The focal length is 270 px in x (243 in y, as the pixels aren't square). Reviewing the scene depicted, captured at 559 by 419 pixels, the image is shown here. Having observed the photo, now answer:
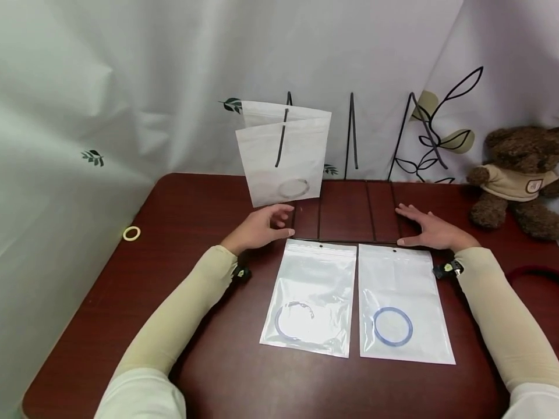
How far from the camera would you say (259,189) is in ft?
1.899

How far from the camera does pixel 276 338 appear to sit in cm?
49.0

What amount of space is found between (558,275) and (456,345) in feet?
0.882

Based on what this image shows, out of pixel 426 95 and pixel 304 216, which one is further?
pixel 304 216

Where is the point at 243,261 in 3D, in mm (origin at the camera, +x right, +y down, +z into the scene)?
(-78, 124, 597)

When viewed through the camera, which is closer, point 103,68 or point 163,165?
point 103,68

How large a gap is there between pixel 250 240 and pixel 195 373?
0.263 m

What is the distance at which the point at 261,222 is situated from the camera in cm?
54.8

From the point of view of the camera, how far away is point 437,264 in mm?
523

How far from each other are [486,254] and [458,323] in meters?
0.153

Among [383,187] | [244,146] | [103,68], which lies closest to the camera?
[244,146]

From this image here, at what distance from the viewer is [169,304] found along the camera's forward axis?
1.520ft

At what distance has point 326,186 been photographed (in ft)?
2.405

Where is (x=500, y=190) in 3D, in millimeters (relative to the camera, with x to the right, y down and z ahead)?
(516, -50, 570)

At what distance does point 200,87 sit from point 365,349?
2.036 feet

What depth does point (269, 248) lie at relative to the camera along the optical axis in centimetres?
60.8

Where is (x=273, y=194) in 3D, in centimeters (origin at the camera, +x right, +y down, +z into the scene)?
(-1.3, -3.8, 60.4)

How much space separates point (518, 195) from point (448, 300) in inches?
12.56

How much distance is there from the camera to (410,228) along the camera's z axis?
602mm

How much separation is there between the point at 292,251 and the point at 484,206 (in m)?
0.447

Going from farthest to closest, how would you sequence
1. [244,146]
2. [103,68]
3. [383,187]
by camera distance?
[383,187]
[103,68]
[244,146]

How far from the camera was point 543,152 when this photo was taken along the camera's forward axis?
0.475 meters

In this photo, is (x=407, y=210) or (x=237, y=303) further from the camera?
(x=407, y=210)
